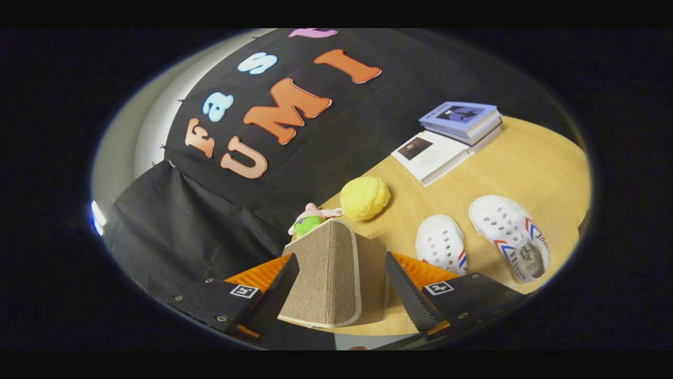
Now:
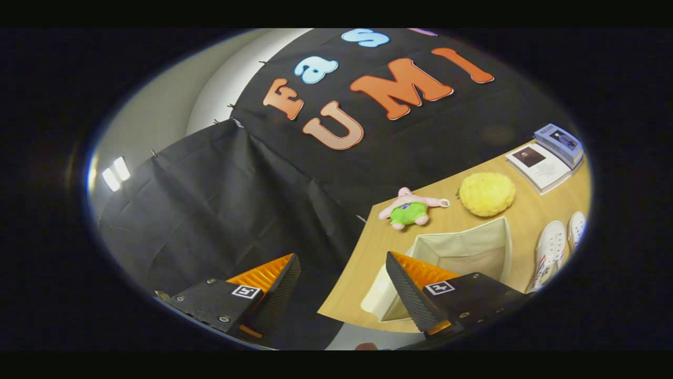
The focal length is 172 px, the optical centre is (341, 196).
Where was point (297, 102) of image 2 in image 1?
[209, 140]
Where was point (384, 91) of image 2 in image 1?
[270, 119]
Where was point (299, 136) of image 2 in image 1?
[220, 170]
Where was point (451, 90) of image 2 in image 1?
[329, 102]
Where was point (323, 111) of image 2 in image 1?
[229, 147]
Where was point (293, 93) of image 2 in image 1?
[205, 133]
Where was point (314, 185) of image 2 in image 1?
[246, 212]
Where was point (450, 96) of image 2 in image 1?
[329, 107]
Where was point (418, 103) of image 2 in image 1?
[301, 123]
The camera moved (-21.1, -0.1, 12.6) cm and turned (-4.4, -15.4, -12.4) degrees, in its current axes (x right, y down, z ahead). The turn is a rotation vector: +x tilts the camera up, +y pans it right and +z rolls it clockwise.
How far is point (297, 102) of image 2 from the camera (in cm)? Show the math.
In image 1: (209, 140)
Lens distortion: too large to triangulate
Estimated depth ≈ 74.1 cm
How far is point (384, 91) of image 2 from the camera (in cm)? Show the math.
In image 1: (270, 119)
Lens distortion: too large to triangulate
Estimated depth ≈ 59.0 cm
